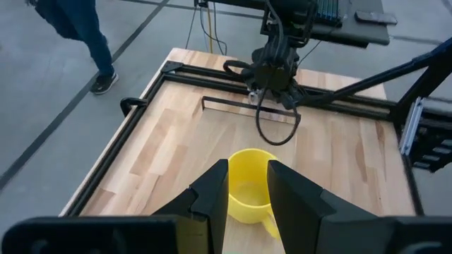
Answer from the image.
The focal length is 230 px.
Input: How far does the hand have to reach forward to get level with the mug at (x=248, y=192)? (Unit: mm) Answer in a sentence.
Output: Measured along the approach axis, the fingertips are short of the mug at (x=248, y=192) by 226 mm.
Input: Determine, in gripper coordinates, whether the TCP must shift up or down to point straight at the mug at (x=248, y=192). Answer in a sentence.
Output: In the tool frame, pointing straight at the mug at (x=248, y=192) requires the gripper to move down.
